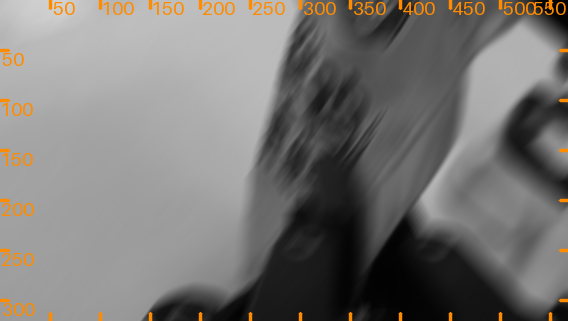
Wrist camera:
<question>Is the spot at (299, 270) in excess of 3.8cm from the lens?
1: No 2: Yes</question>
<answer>2</answer>
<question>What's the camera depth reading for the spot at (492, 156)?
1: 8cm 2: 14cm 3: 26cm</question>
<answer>3</answer>
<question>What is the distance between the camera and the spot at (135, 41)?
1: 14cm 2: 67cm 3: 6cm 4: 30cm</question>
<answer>4</answer>
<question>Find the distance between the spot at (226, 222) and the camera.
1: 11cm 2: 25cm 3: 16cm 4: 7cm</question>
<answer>2</answer>
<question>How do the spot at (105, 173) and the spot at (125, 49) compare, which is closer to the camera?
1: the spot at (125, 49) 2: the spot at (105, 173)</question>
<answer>2</answer>
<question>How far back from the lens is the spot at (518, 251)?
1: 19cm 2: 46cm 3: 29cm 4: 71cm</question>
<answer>3</answer>
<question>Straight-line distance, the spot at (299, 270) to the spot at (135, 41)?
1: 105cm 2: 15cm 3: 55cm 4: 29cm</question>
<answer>4</answer>
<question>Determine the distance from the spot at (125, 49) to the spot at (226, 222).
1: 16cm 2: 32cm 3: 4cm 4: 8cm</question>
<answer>1</answer>
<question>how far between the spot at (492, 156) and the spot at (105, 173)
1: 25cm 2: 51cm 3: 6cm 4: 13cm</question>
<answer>1</answer>
